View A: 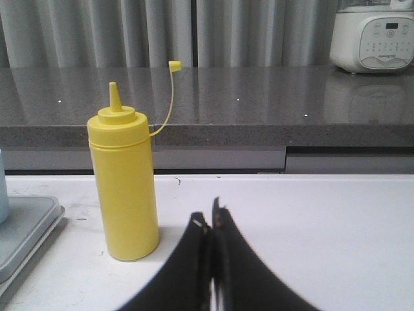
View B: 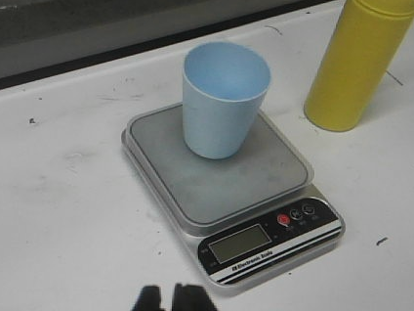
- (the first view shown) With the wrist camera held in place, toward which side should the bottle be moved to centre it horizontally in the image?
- right
